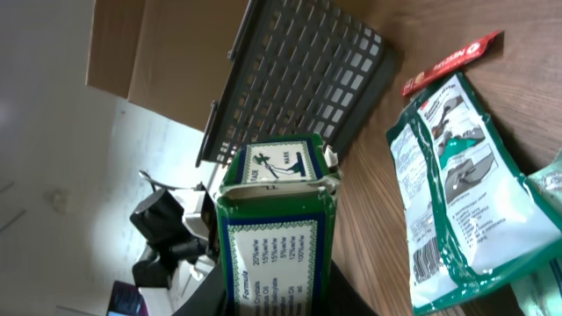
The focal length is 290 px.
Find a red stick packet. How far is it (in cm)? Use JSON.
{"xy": [463, 56], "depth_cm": 33.6}
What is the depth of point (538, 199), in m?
0.18
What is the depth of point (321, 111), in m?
0.54
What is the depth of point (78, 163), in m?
2.22
